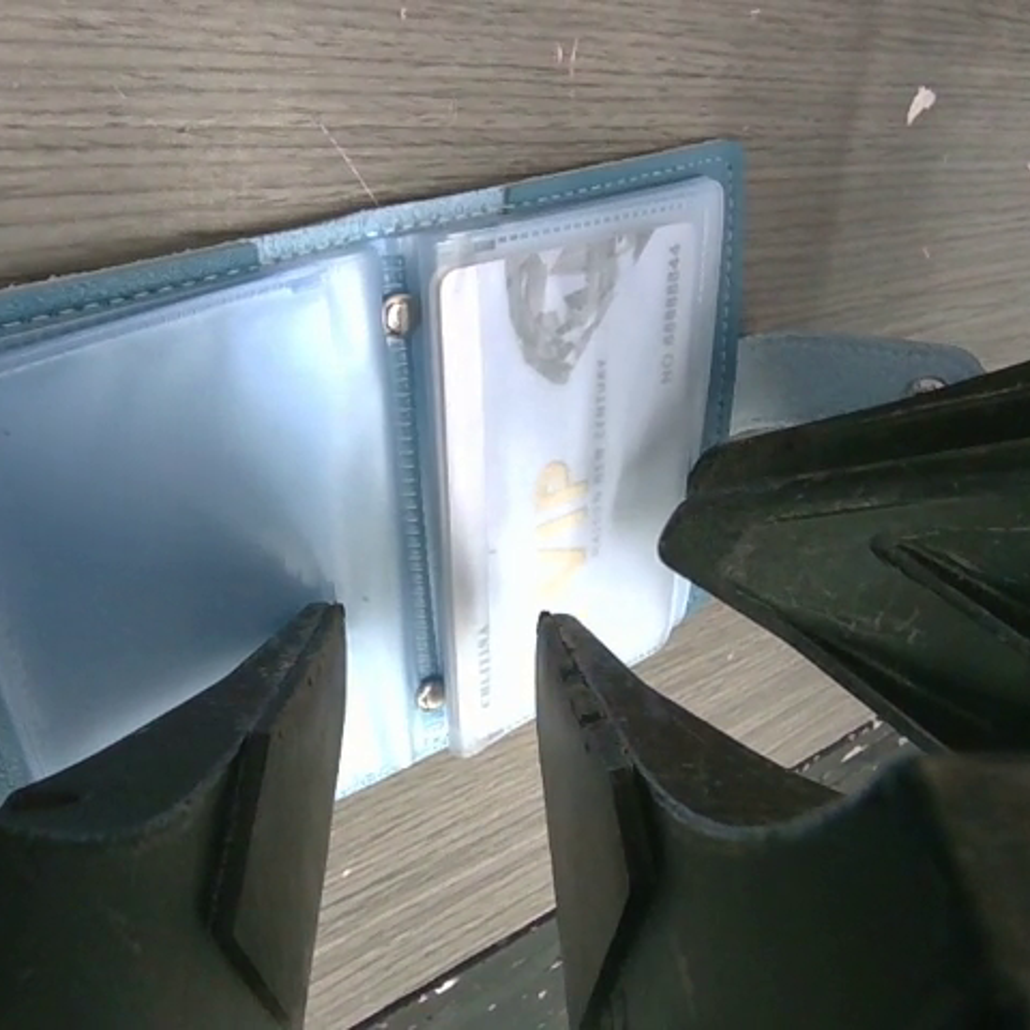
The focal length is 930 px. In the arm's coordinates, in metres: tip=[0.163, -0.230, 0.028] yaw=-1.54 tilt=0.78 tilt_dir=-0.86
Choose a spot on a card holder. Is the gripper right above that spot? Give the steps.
Card holder: at (119, 460)
Going straight down, the gripper lands at: (396, 606)
Gap right in the image ≈ -0.043 m
Gap up in the image ≈ 0.035 m
Image right, in the arm's axes = (cos(yaw), sin(yaw)) = (cos(-1.54), sin(-1.54)) = (0.031, -1.000)
Image up, in the arm's axes = (-sin(yaw), cos(yaw)) = (1.000, 0.031)
Move = gap right × image right + gap up × image up = -0.043 × (0.031, -1.000) + 0.035 × (1.000, 0.031) = (0.034, 0.044) m
New position = tip + move = (0.163, -0.230) + (0.034, 0.044) = (0.197, -0.186) m
Distance to move = √(0.034² + 0.044²) = 0.056 m
Lined up (within 0.02 m)? 0.056 ≥ 0.02, so no
